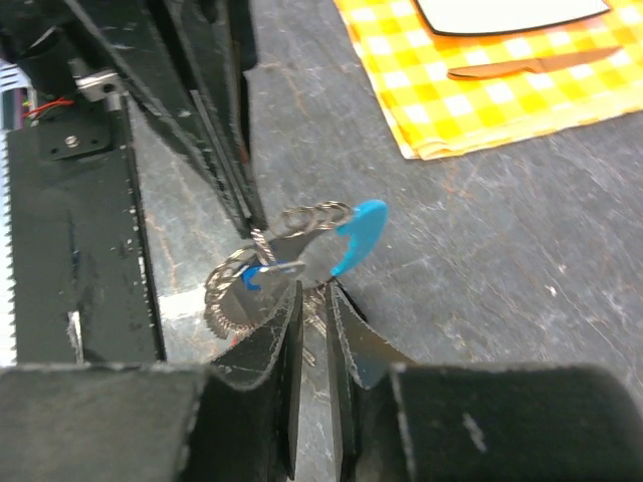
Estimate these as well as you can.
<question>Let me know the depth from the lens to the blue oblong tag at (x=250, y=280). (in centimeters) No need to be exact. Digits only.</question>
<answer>18</answer>
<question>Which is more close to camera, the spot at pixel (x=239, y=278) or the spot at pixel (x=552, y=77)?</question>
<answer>spot at pixel (x=239, y=278)</answer>
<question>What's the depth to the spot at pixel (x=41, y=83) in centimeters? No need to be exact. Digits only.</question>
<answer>39</answer>
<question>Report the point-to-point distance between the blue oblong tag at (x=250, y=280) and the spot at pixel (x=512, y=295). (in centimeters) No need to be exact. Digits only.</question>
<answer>28</answer>
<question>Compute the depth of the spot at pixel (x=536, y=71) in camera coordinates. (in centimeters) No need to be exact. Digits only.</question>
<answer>44</answer>
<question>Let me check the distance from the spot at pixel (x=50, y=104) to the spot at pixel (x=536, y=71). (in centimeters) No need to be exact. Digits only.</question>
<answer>52</answer>
